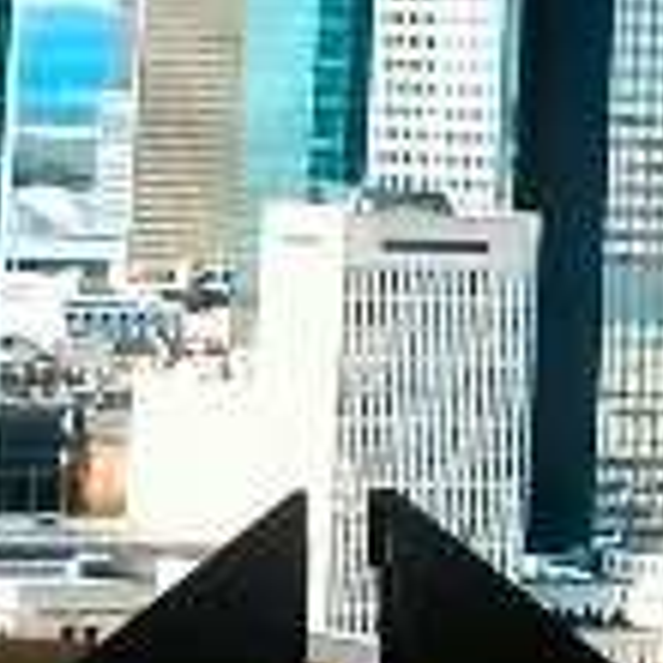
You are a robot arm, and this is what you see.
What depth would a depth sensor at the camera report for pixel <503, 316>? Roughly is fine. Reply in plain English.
36 cm from the camera.
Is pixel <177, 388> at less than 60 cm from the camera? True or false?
True
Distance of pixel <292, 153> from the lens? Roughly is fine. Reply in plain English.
About 37 cm from the camera.
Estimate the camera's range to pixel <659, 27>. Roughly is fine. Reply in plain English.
It's about 36 cm away.
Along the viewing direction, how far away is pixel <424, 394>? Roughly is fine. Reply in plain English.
Estimated at 36 cm.
